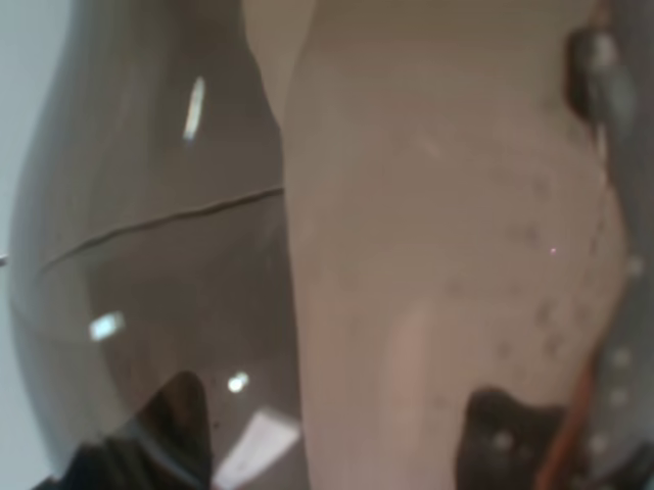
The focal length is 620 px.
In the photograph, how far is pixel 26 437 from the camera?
422 mm

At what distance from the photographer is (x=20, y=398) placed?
426mm
